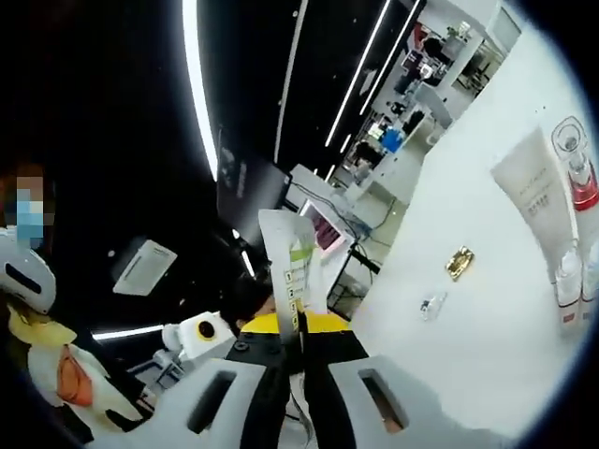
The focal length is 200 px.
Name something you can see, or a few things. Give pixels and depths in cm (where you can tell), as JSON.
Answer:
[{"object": "worktop", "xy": [468, 318]}, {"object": "pouch", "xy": [290, 257]}, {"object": "gold packet", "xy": [459, 262], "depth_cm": 28.4}, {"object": "clear bottle", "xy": [576, 168]}, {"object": "white tube", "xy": [535, 196]}]

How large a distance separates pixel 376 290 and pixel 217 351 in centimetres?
52.1

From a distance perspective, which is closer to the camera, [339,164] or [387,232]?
[387,232]

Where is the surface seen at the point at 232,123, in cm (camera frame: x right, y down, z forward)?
(-91.2, -146.4, 246.2)

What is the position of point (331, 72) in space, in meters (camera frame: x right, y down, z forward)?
(0.732, -3.184, 3.178)

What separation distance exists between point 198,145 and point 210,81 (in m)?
0.863

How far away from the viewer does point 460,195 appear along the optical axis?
404 millimetres

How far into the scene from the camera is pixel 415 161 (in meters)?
2.170

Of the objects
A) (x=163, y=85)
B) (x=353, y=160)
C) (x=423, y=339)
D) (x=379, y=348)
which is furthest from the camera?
(x=353, y=160)

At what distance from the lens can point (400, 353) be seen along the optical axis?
27.6 centimetres

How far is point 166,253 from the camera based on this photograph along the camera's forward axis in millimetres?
2514

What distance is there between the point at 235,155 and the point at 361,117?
528.0 centimetres

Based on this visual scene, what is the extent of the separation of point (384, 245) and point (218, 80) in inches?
127.28

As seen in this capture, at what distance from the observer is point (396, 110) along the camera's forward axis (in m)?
4.149

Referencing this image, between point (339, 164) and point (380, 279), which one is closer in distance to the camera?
point (380, 279)

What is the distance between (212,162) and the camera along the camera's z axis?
2247 millimetres

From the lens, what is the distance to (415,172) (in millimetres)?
2282

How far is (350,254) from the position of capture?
2.293 ft
